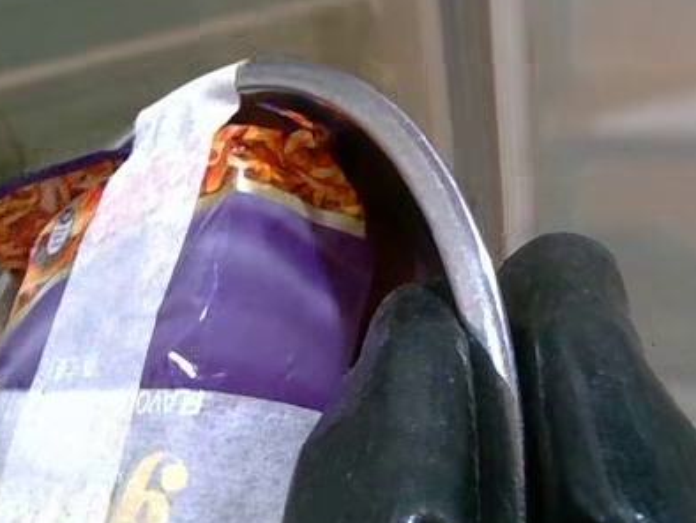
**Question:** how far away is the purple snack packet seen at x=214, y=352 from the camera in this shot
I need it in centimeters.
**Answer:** Looks like 10.9 cm.

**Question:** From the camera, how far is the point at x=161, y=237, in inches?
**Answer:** It's 4.9 in away.

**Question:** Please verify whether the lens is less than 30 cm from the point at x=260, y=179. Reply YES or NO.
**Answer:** YES

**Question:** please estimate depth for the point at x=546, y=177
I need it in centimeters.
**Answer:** Looks like 41.6 cm.

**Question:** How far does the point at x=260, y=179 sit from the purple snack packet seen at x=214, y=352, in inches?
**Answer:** Roughly 1.2 in.

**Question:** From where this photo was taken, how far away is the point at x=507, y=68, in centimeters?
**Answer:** That's 41.6 cm.

